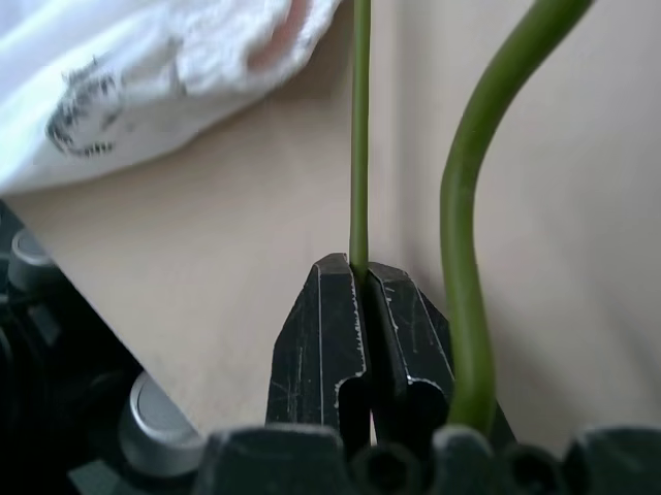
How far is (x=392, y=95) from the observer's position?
4.76 inches

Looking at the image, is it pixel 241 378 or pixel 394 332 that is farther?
pixel 241 378

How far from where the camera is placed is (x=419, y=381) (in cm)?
5.9

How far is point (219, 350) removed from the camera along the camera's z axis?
0.125m

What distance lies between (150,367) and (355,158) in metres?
0.099

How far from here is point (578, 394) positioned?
9.3 centimetres

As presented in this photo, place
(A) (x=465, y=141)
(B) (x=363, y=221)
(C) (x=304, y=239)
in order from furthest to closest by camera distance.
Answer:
(C) (x=304, y=239) > (B) (x=363, y=221) > (A) (x=465, y=141)

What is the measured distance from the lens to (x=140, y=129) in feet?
0.443

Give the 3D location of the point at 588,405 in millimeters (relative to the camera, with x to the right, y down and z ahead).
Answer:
(59, 36, 92)

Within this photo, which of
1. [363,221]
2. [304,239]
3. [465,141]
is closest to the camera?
[465,141]

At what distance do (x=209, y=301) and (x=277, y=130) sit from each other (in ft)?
0.189

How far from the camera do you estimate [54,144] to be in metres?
0.138

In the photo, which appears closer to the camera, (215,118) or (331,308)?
(331,308)

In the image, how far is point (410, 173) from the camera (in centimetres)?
11.6

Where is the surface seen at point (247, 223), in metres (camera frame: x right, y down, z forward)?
(-0.025, -0.007, 0.128)

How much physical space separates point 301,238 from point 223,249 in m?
0.028

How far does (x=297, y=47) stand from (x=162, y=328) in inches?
3.81

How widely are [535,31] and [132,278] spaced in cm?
13.8

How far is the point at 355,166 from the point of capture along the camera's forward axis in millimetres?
89

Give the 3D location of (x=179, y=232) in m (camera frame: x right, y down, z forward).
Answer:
(-0.050, -0.005, 0.138)

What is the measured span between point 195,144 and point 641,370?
140 millimetres

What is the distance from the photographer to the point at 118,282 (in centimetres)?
14.7

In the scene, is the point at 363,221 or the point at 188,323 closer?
the point at 363,221
